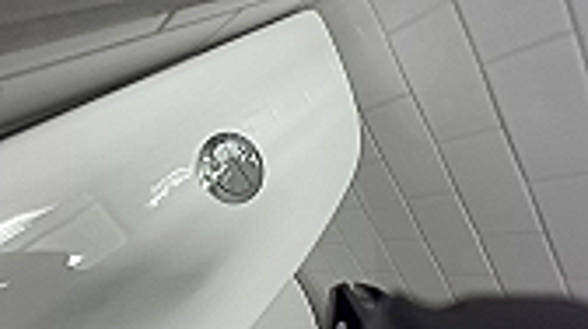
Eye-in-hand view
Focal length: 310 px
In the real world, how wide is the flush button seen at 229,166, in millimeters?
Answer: 58 millimeters.
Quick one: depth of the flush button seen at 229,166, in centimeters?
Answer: 25.6 centimeters.
